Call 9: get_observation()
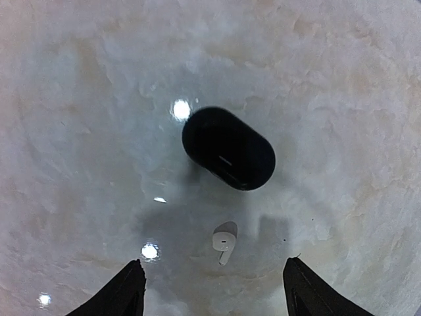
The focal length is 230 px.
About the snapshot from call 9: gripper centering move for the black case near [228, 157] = 1.0 centimeters right; 2.9 centimeters up
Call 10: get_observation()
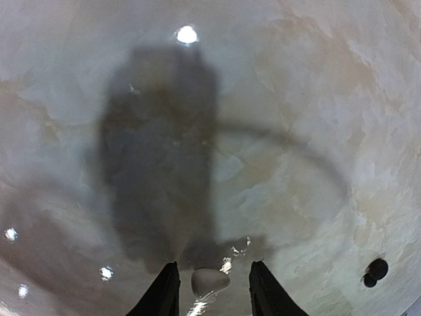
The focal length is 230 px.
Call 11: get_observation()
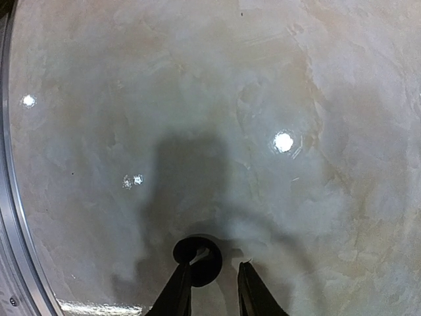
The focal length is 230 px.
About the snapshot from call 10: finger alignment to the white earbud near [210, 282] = 0.2 centimeters left; 0.9 centimeters down
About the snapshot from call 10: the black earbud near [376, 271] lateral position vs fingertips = 13.0 centimeters right
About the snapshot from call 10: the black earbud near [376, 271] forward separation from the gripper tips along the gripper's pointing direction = 1.6 centimeters
